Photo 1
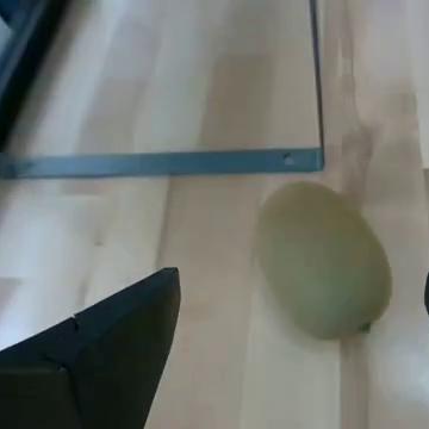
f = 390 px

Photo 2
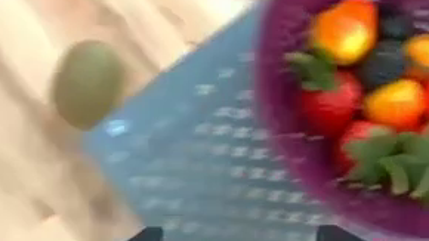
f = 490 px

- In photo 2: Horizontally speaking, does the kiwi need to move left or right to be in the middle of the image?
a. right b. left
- a.
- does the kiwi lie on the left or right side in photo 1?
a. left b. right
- b.
